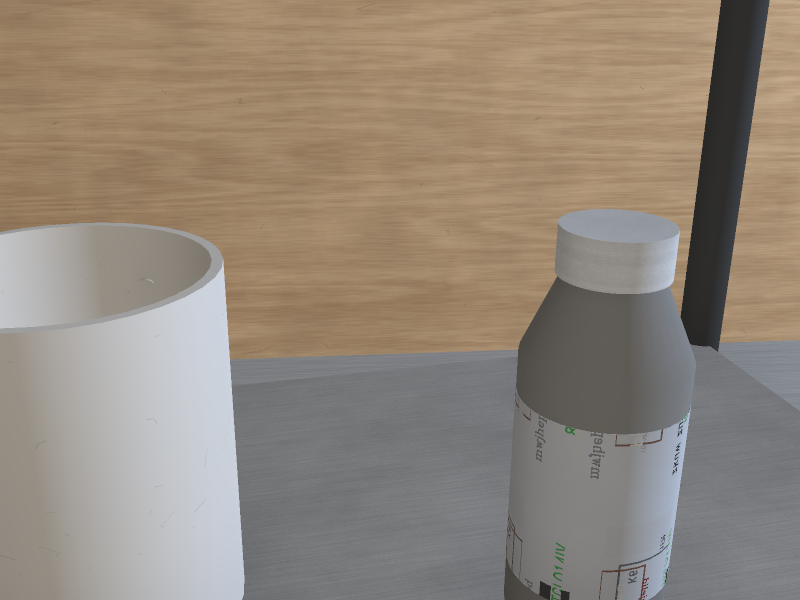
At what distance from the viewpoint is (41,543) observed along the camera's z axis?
21.3 cm

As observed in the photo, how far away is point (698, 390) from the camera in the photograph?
0.40 meters

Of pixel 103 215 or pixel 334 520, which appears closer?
pixel 334 520

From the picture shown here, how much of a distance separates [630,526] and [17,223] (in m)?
0.63

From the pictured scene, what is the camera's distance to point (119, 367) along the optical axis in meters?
0.20

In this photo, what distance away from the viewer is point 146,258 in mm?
271

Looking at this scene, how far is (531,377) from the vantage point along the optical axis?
0.767 ft

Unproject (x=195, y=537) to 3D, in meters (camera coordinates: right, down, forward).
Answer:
(-0.053, 0.062, 0.236)

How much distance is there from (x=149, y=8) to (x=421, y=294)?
317 millimetres

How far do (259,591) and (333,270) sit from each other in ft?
1.68

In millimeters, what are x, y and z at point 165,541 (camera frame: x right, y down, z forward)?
(-59, 61, 227)

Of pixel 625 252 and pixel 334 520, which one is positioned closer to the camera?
pixel 625 252

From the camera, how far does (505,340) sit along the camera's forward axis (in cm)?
81.3

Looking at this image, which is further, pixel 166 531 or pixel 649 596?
pixel 649 596

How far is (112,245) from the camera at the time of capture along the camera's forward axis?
0.890 ft

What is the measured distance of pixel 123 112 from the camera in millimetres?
710

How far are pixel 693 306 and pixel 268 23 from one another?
0.41m

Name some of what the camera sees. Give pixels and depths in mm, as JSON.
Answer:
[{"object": "mug", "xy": [116, 417], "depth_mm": 209}]
